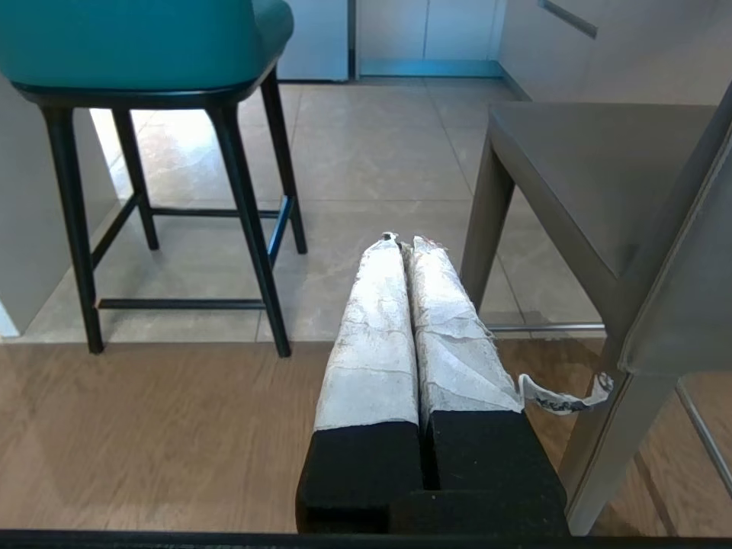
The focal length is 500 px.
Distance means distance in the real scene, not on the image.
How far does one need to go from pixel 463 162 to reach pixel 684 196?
1.626 meters

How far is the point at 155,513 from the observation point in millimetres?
794

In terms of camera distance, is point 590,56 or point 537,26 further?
point 537,26

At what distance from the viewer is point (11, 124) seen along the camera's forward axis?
3.453 ft

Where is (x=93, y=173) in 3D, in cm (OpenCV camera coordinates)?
(-79.4, -29.5, 141.6)

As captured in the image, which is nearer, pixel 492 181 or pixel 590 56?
pixel 492 181

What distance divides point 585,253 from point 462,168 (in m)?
1.466

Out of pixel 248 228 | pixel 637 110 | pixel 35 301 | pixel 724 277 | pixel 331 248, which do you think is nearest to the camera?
pixel 724 277

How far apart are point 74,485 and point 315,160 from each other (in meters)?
1.319

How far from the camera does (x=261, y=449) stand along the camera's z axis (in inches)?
35.20

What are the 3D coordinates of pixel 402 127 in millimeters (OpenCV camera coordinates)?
(156, -622, 2089)

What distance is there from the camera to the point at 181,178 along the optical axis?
168.9cm

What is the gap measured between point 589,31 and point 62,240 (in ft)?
5.583

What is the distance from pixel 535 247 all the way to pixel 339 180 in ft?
2.278

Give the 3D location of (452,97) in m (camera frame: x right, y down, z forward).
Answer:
(0.416, -0.851, 2.377)

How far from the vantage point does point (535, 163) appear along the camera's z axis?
50.3 cm

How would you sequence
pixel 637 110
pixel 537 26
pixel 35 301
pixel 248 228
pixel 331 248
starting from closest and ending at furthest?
pixel 637 110, pixel 248 228, pixel 35 301, pixel 331 248, pixel 537 26

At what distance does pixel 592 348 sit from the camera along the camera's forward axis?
111.3 cm

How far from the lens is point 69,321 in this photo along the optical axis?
3.692 ft

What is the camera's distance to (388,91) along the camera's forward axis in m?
2.443

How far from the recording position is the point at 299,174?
1.744 meters

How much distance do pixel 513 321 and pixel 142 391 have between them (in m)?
0.836

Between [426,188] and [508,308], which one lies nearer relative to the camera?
[508,308]
